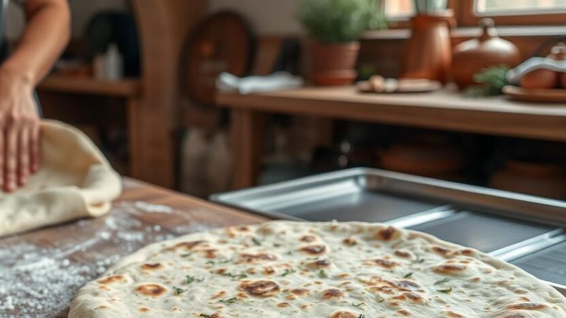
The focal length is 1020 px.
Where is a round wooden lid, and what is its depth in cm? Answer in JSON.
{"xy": [214, 55], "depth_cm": 283.9}
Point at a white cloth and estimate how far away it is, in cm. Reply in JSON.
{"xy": [257, 82], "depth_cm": 245.4}
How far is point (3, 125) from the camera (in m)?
1.62
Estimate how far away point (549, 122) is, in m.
1.79
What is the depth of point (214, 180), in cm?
290.9
